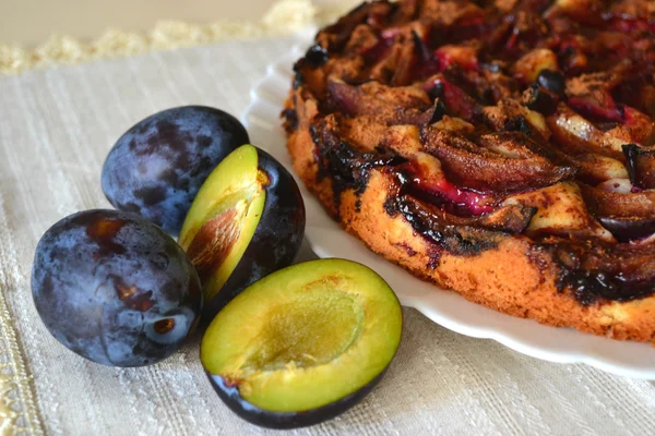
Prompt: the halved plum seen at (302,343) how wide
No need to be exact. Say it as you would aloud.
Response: Four centimetres

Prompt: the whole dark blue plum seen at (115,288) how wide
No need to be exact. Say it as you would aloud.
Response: Four centimetres

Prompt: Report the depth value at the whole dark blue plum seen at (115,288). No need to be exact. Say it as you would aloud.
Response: Twenty-six centimetres

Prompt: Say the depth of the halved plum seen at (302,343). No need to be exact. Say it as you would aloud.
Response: Twenty-seven centimetres

